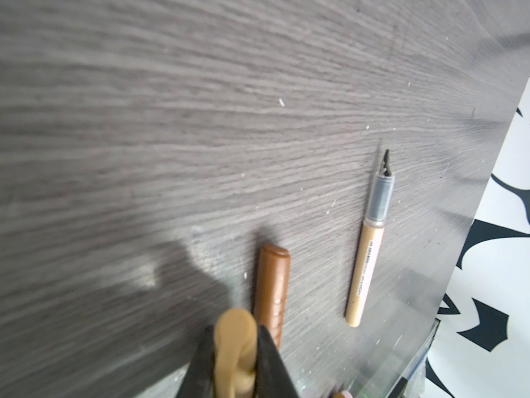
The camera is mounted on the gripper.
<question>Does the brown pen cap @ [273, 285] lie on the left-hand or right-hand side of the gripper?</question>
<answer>Right, I think.</answer>
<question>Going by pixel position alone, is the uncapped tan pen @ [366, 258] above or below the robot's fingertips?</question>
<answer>In the frame, the uncapped tan pen @ [366, 258] is above the robot's fingertips.</answer>
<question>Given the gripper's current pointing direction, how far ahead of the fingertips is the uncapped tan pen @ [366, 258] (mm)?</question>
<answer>About 61 mm.</answer>
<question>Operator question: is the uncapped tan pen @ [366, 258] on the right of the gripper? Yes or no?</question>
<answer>yes</answer>
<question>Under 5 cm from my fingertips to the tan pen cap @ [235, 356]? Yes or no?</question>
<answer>yes</answer>
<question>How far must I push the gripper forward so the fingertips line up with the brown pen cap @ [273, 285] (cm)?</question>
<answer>About 0.9 cm, forward only.</answer>
